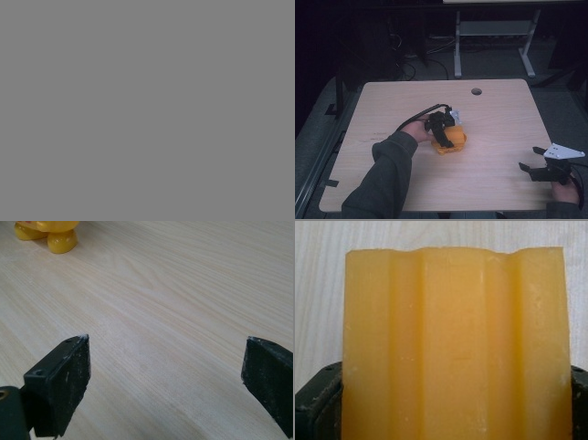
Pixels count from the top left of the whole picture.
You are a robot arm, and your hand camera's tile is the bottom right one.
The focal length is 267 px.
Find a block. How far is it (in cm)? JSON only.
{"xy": [458, 379], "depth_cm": 7.6}
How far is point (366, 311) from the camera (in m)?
0.08
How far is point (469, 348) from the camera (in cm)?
7.6
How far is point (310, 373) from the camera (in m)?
0.17
